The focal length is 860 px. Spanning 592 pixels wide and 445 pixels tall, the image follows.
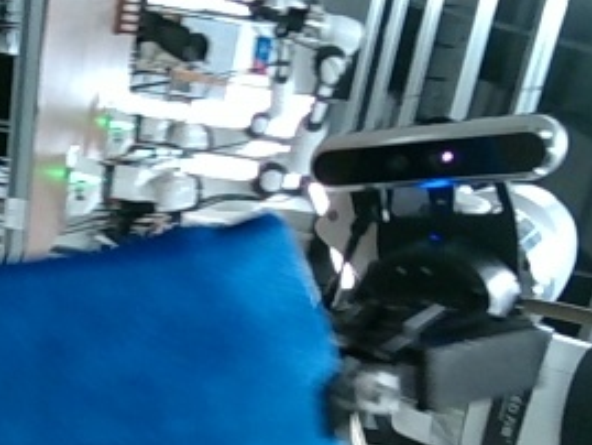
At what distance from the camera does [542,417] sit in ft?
1.325

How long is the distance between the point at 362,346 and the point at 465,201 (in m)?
0.089

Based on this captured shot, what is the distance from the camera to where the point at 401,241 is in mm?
376

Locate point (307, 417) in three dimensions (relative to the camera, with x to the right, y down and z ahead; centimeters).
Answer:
(0.3, 6.0, 26.1)

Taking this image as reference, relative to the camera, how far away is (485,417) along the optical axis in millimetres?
405

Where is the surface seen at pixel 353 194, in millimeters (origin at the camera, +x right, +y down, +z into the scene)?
(24, -11, 392)

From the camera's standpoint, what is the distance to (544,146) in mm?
361

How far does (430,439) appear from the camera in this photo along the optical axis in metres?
0.427

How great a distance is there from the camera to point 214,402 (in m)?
0.251

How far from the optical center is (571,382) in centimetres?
40.4

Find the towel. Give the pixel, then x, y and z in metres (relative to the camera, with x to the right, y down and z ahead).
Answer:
(78, 406), at (-0.063, 0.053, 0.236)

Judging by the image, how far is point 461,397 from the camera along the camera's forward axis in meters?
0.330
